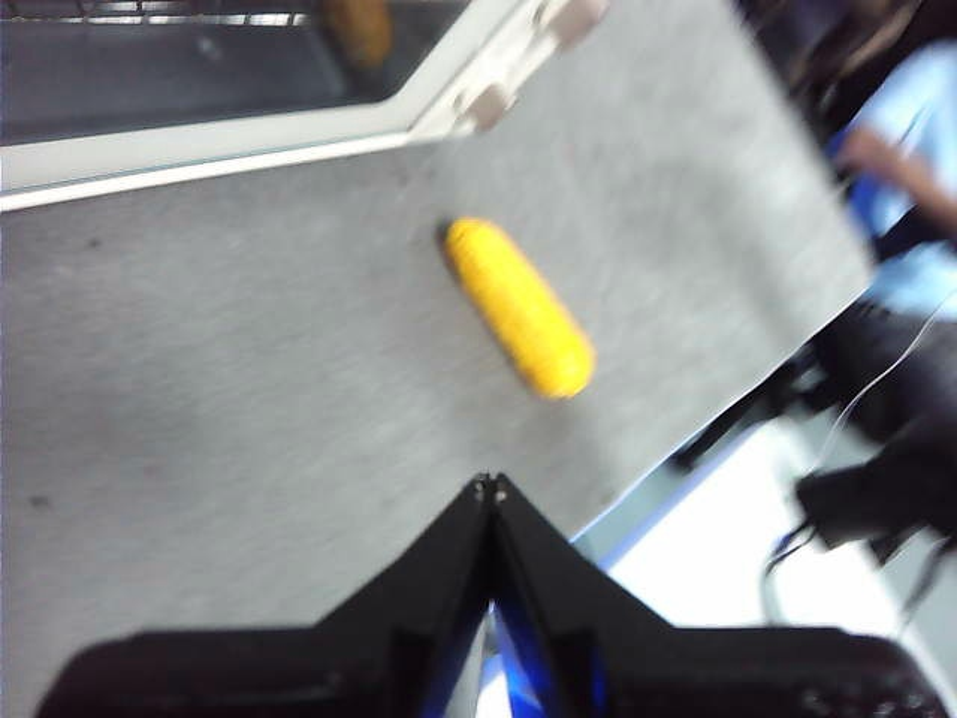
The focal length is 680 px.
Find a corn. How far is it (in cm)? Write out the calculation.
Location: (549, 350)
Edge pixels: (455, 223), (579, 390)
Span in the image = √((579 - 455)² + (390 - 223)²) = 208 px
Real span ≈ 13.5 cm
Depth = focal length · real span / span in the image = 680 · 13.5 / 208 = 44.1 cm
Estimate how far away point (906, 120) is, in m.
1.276
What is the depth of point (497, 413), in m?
0.423
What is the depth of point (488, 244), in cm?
43.3
